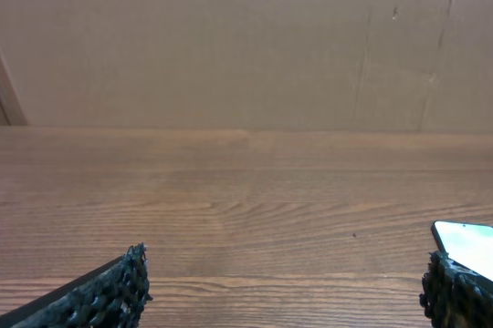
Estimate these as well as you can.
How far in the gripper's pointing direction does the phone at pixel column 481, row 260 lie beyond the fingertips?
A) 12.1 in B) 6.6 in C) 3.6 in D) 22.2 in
B) 6.6 in

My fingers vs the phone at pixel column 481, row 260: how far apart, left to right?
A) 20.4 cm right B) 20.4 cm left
A) 20.4 cm right

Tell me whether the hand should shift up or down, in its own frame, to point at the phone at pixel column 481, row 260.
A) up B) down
B) down

